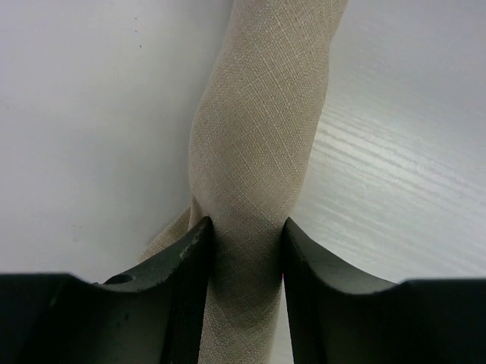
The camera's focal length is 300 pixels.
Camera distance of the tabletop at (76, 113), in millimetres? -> Maybe 152 mm.
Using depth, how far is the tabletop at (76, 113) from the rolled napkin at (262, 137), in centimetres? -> Roughly 10 cm.
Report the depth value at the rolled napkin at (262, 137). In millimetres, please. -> Roughly 117 mm from the viewpoint.
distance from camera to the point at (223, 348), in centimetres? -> About 13 cm.
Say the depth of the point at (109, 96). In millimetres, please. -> I'd say 151 mm.
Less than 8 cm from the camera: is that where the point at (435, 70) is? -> no
